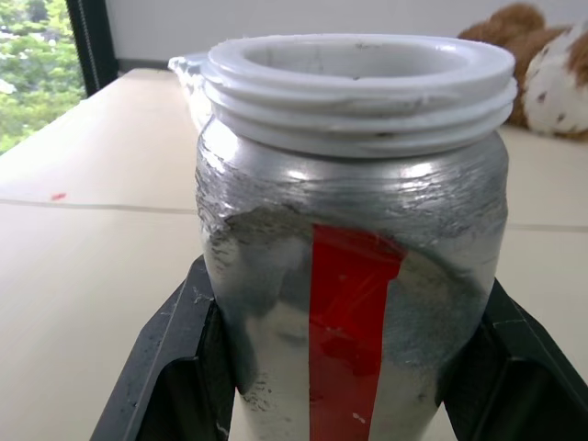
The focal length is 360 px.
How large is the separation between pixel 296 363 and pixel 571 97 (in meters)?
0.428

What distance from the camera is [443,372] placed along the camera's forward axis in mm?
64

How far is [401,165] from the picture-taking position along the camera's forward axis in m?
0.054

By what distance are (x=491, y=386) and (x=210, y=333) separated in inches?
1.89

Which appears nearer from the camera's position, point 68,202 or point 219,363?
point 219,363

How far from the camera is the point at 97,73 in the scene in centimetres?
62.6

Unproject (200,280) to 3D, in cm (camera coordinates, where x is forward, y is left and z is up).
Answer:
(7.0, 1.8, -1.1)

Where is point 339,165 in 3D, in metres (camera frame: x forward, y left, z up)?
(0.053, -0.007, 0.008)

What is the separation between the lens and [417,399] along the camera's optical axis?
0.065 metres

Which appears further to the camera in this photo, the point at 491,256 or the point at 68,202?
the point at 68,202

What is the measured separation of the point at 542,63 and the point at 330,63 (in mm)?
411

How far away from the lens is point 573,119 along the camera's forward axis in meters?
0.360

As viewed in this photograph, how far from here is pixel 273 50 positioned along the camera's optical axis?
0.221 ft

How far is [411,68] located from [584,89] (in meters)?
0.388

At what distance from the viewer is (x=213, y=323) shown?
0.211ft

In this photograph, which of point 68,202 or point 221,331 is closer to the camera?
point 221,331

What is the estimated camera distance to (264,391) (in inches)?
2.67

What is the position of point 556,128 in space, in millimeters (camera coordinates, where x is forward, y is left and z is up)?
(373, -274, 98)

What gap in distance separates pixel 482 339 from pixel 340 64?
57 millimetres

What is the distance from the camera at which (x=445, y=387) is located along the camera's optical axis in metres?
0.068
